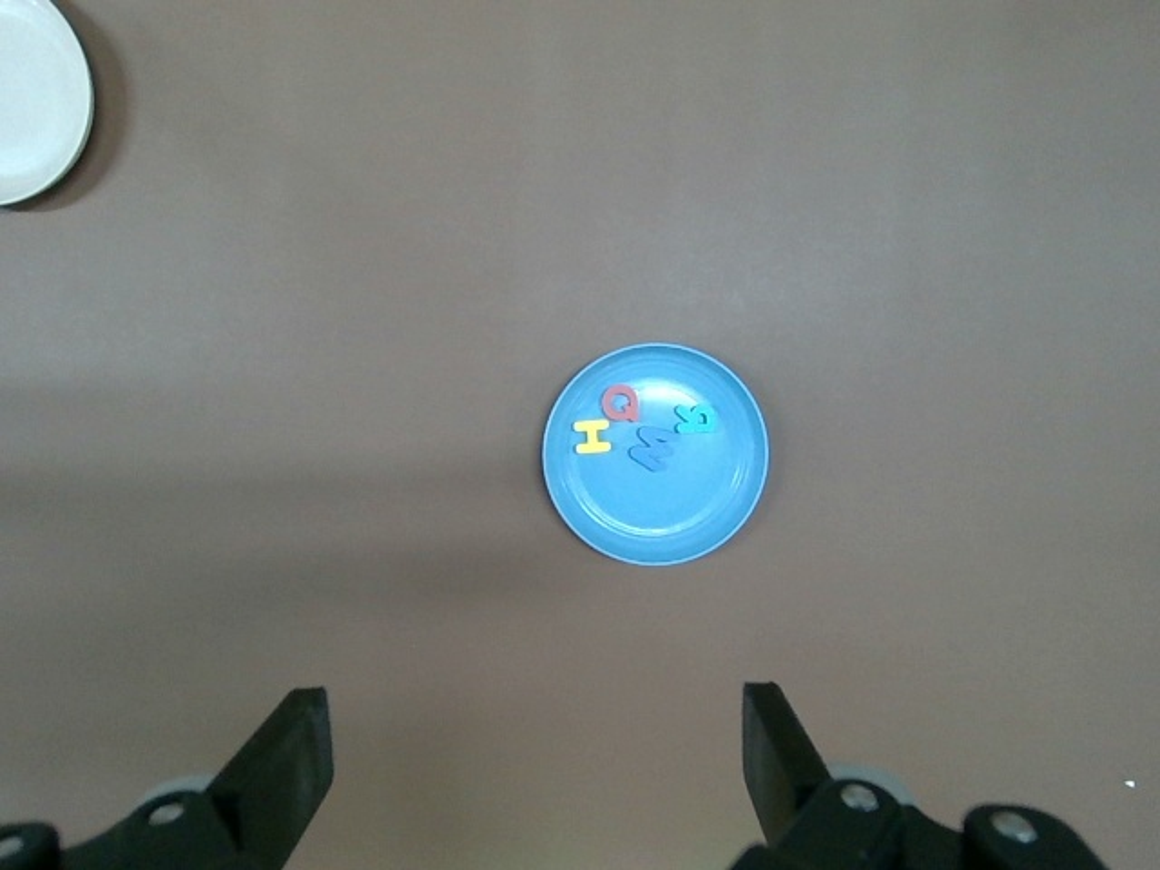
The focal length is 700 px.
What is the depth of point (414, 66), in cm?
60.6
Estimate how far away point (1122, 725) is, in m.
0.647
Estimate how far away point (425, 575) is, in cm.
65.6
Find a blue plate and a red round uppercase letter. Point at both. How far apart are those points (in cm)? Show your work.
Blue plate: pixel (655, 435), depth ≈ 62.8 cm
Red round uppercase letter: pixel (626, 412), depth ≈ 62.6 cm
Gap in the image plane ≈ 3.3 cm
Depth gap = 62.8 - 62.6 = 0.2 cm
Total distance = √(gap in the image plane² + depth gap²) = √(3.3² + 0.2²) = 3.3 cm
